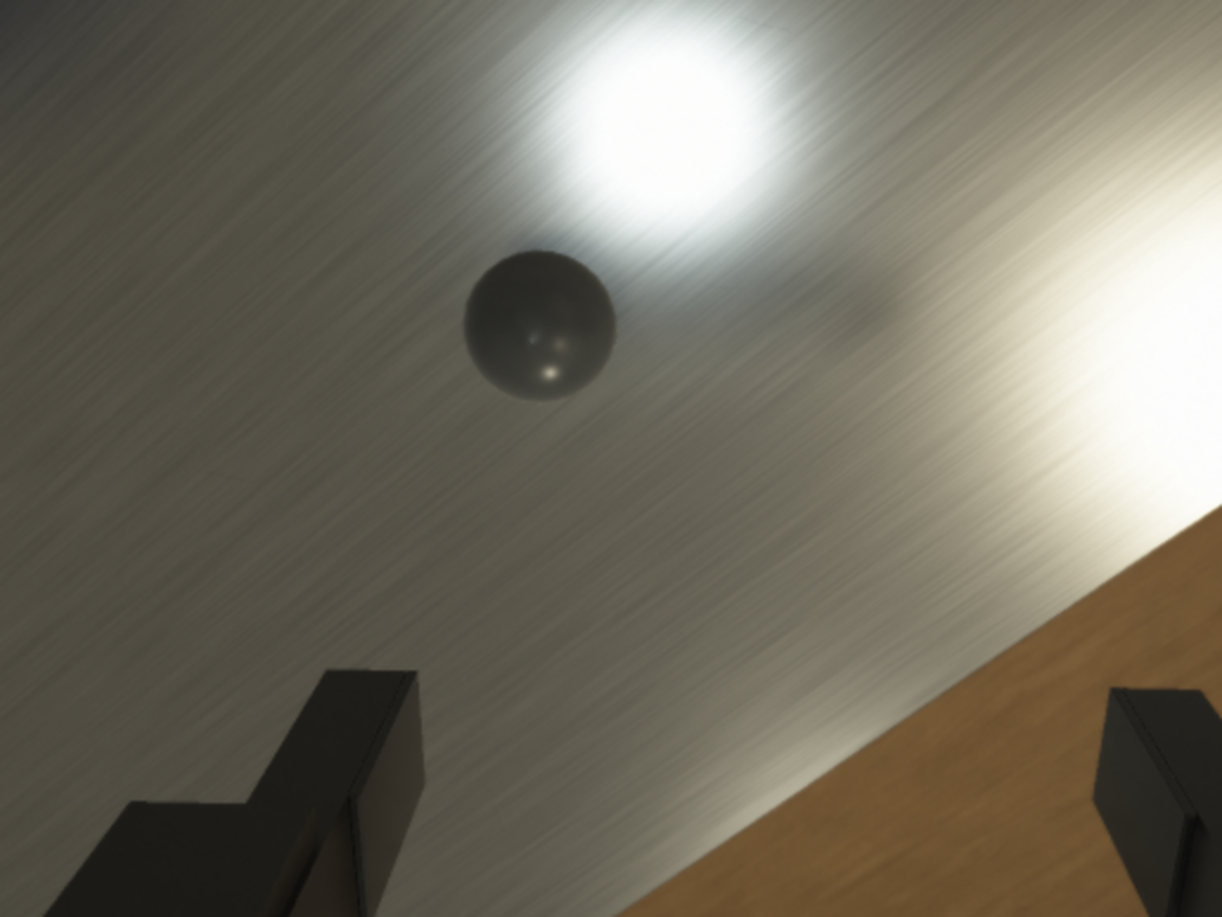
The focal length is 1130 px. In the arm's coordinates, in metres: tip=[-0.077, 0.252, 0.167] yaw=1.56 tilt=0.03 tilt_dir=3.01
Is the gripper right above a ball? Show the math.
Ball: at (538, 328)
Going straight down, the gripper lands at: (739, 437)
Offset right in the picture ≈ -0.051 m
Offset up in the picture ≈ 0.039 m
Picture right, in the arm's axes = (cos(yaw), sin(yaw)) = (cos(1.56), sin(1.56)) = (0.011, 1.000)
Picture up, in the arm's axes = (-sin(yaw), cos(yaw)) = (-1.000, 0.011)
Move = offset right × picture right + offset up × picture up = -0.051 × (0.011, 1.000) + 0.039 × (-1.000, 0.011) = (-0.040, -0.051) m
New position = tip + move = (-0.077, 0.252) + (-0.040, -0.051) = (-0.117, 0.201) m
Length of the move = √((-0.040)² + (-0.051)²) = 0.065 m
Lined up (within 0.02 m)? 0.065 ≥ 0.02, so no
